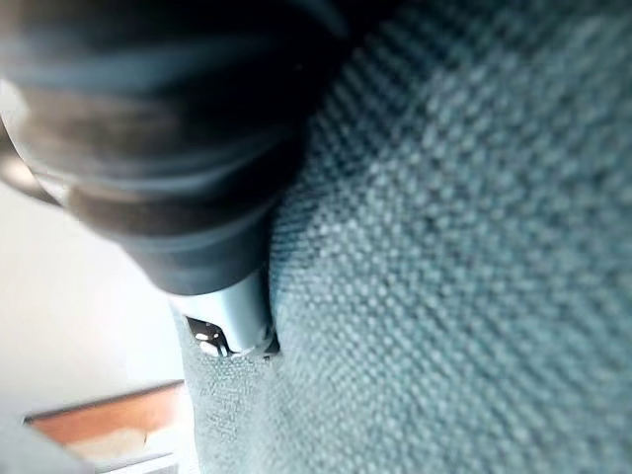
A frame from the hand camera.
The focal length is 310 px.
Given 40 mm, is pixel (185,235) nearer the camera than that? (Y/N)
N

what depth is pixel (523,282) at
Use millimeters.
The depth is 45 mm.

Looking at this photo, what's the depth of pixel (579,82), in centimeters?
3.8 cm or so.

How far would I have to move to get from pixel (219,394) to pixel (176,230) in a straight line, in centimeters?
That's roughly 6.9 cm.

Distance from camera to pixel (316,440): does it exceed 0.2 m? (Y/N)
N

